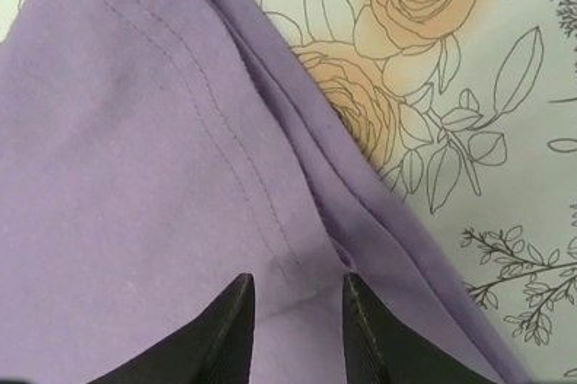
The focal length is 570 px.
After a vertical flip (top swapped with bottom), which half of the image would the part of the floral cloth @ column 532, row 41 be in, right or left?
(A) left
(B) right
(B)

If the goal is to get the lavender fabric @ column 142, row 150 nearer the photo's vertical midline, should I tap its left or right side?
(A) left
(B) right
(A)

